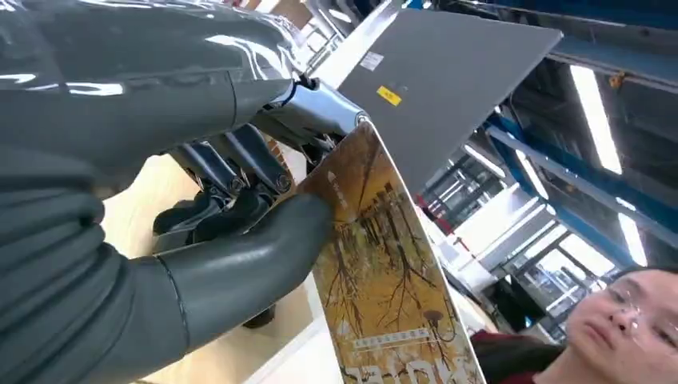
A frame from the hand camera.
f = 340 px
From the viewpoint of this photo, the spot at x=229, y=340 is 0.425 metres away.
